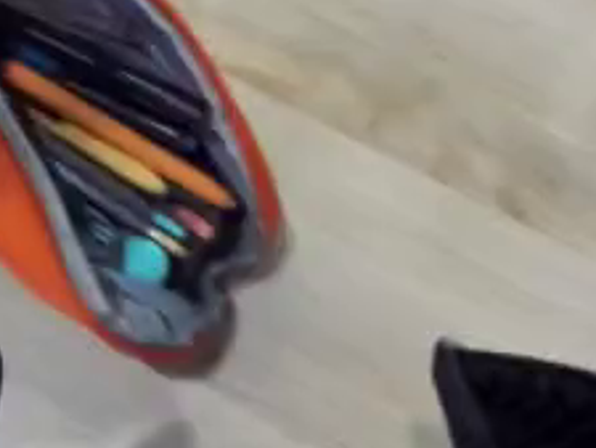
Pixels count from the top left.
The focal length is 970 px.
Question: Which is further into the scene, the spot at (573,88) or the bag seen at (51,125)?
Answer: the spot at (573,88)

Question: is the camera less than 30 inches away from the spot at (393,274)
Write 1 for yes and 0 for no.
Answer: 1

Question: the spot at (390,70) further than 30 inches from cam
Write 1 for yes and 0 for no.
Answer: 0

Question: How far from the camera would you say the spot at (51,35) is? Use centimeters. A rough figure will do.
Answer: approximately 41 centimeters

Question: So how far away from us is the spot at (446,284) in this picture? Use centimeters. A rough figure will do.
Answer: approximately 45 centimeters

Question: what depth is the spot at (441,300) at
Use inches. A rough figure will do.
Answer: approximately 18 inches

